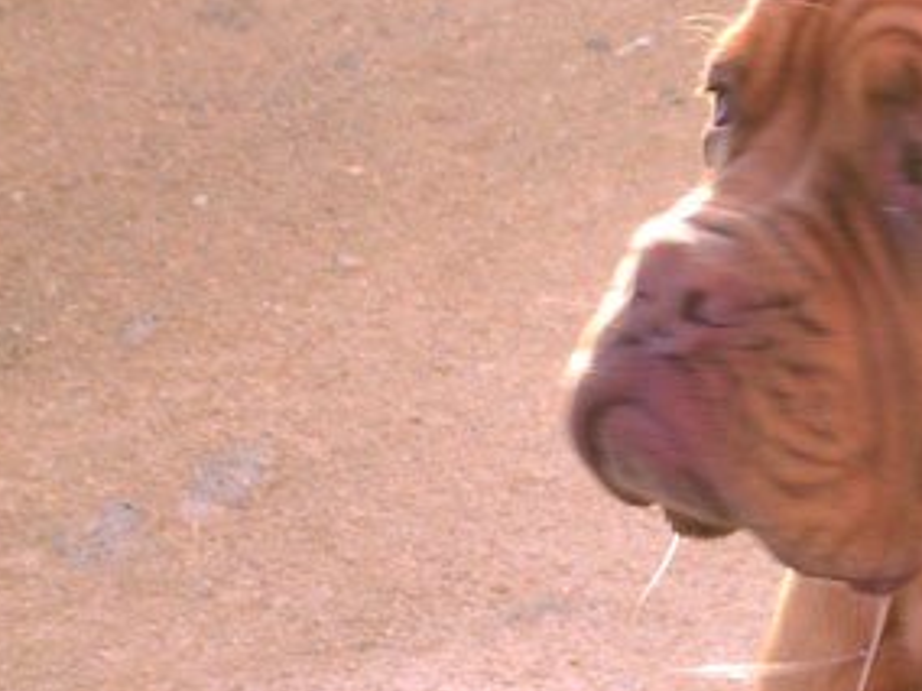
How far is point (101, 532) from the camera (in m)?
4.172
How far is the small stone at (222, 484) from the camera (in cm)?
430.5
